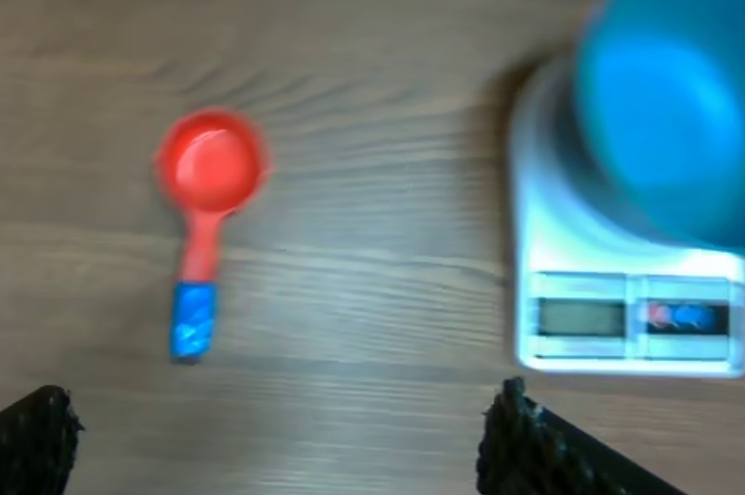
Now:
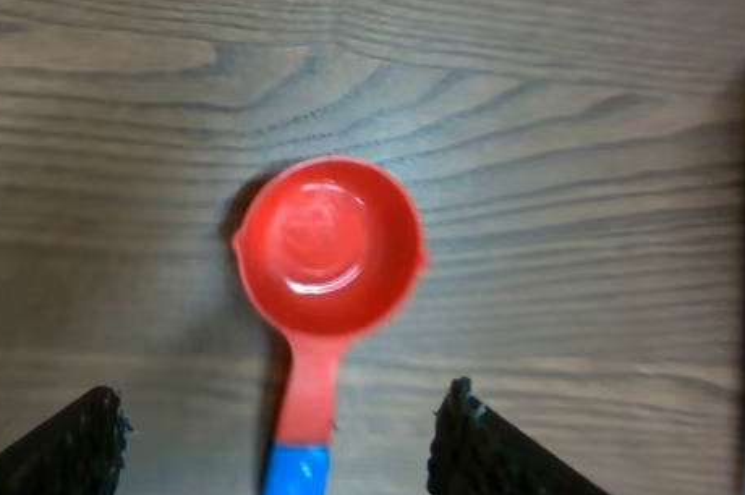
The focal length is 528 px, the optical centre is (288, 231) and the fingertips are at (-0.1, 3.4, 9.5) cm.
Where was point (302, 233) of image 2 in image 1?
[201, 159]
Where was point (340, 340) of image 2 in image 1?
[221, 213]
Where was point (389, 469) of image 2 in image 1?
[263, 315]
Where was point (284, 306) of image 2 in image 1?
[187, 196]
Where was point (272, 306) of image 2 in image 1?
[179, 194]
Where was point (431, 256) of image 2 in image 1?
[276, 168]
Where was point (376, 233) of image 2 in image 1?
[245, 158]
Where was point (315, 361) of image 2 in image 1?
[204, 227]
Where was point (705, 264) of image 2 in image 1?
[472, 194]
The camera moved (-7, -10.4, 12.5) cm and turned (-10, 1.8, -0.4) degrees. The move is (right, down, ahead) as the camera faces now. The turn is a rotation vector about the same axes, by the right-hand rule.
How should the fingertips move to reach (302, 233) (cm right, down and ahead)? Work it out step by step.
Match in image 1: (201, 159)
Lens distortion: small
Corrected for the turn = (201, 159) rotated by (10, -1.8, 0.4) degrees = (181, 60)
Shift in y = 60 − 233 = -173 px
Pixels from centre = 60 − 231 = -171 px
Depth = (focal length × move down − pixels from centre × move ahead) ÷ shift = (528 × (-10.4) − (-171) × 12.5) ÷ (-173) = (-5491.2 − (-2137.5)) ÷ (-173) = -3353.7 ÷ (-173) = 19.4 cm
Right of the camera = (x − centre x) × depth ÷ focal length = (302 − 288) × 19.4 ÷ 528 = 0.5 cm
Down from the camera = (y − centre y) × depth ÷ focal length = (233 − 231) × 19.4 ÷ 528 = 0.1 cm
From the fingertips = (right, down, depth) − fingertips = (0.5, 0.1, 19.4) − (-0.1, 3.4, 9.5) = (0.6, -3.3, 9.9) cm
Between the fingers? no
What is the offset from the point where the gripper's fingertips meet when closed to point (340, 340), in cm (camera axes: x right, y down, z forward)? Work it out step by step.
Match in image 1: (221, 213)
Lens distortion: small
Corrected for the turn = (221, 213) rotated by (10, -1.8, 0.4) degrees = (203, 118)
Shift in y = 118 − 340 = -222 px
Pixels from centre = 118 − 231 = -113 px
Depth = (focal length × move down − pixels from centre × move ahead) ÷ shift = (528 × (-10.4) − (-113) × 12.5) ÷ (-222) = (-5491.2 − (-1412.5)) ÷ (-222) = -4078.7 ÷ (-222) = 18.4 cm
Right of the camera = (x − centre x) × depth ÷ focal length = (340 − 288) × 18.4 ÷ 528 = 1.8 cm
Down from the camera = (y − centre y) × depth ÷ focal length = (340 − 231) × 18.4 ÷ 528 = 3.8 cm
From the fingertips = (right, down, depth) − fingertips = (1.8, 3.8, 18.4) − (-0.1, 3.4, 9.5) = (1.9, 0.4, 8.9) cm
Between the fingers? no
